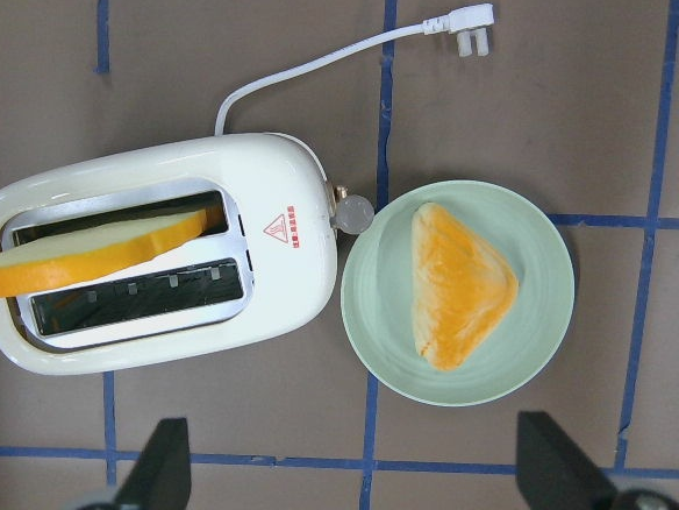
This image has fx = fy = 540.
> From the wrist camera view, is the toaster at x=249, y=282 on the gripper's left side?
yes
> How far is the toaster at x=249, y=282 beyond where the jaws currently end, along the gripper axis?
16.8 cm or so.
